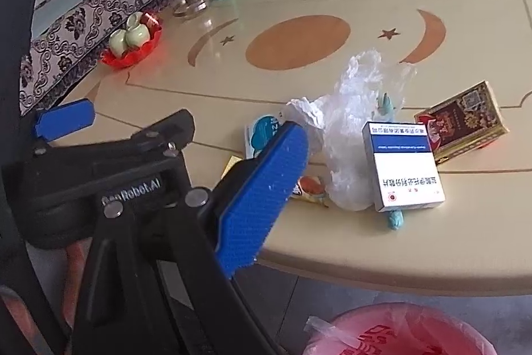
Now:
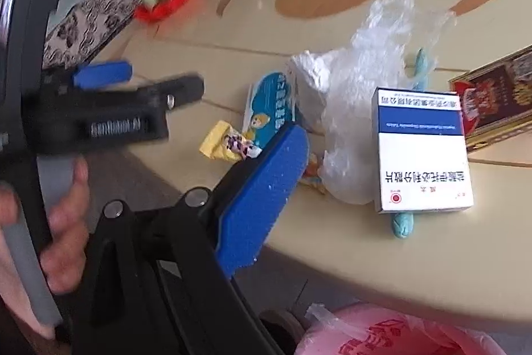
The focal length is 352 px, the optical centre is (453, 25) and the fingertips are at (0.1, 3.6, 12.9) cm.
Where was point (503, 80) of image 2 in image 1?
[456, 112]
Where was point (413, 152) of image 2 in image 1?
[399, 165]
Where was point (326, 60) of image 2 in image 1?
[318, 104]
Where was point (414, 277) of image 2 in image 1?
[409, 257]
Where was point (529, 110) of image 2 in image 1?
[476, 131]
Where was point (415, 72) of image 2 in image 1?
[385, 111]
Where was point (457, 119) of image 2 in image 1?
[426, 141]
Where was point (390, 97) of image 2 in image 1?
[378, 128]
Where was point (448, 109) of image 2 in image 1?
[419, 134]
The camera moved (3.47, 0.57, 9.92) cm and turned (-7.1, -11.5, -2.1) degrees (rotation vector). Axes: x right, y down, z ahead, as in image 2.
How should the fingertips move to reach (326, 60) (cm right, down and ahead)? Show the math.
Same point in image 1: (318, 104)
Lens distortion: too large to triangulate
Estimated depth ≈ 29.0 cm
Right of the camera ≈ -11.0 cm
Down from the camera ≈ 3.0 cm
Offset = (right, down, depth) − fingertips = (-11.0, 3.0, 29.0) − (0.1, 3.6, 12.9) = (-11.1, -0.6, 16.1) cm
Between the fingers? no
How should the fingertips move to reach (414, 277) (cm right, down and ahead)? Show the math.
Same point in image 1: (409, 257)
Lens distortion: large, but it has little effect on this depth
With the camera's turn undone = (409, 257) rotated by (7.1, 11.5, 2.1) degrees = (473, 197)
Shift in y = 197 − 277 = -80 px
Pixels from centre = 197 − 25 = 172 px
Depth = (focal length × move down − pixels from centre × move ahead) ÷ shift = (352 × 0.57 − 172 × 9.92) ÷ (-80) = (200.64 − 1706.24) ÷ (-80) = -1505.6 ÷ (-80) = 18.8 cm
Right of the camera ≈ -2.6 cm
Down from the camera ≈ 16.7 cm
Offset = (right, down, depth) − fingertips = (-2.6, 16.7, 18.8) − (0.1, 3.6, 12.9) = (-2.7, 13.1, 5.9) cm
Between the fingers? no
